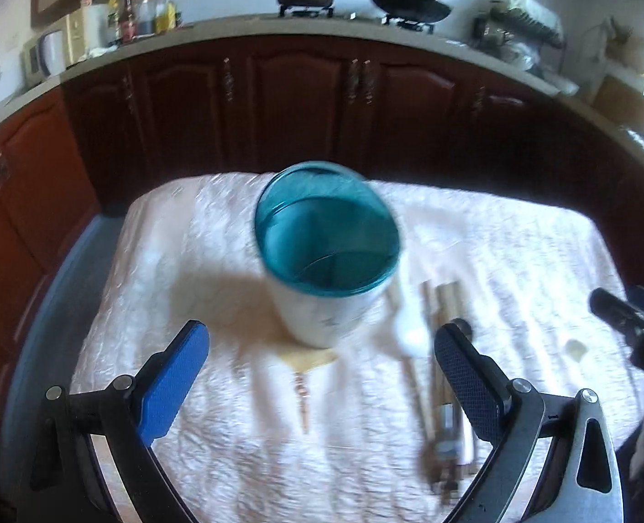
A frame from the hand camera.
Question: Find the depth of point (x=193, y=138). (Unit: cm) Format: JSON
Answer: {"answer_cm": 87.3}

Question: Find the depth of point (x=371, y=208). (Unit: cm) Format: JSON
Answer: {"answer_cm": 25.1}

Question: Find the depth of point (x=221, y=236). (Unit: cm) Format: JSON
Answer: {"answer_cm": 33.5}

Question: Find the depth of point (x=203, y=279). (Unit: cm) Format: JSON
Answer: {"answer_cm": 30.8}

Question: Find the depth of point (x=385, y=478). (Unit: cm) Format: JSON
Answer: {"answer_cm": 19.0}

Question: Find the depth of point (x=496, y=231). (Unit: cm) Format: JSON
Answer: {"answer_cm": 38.0}

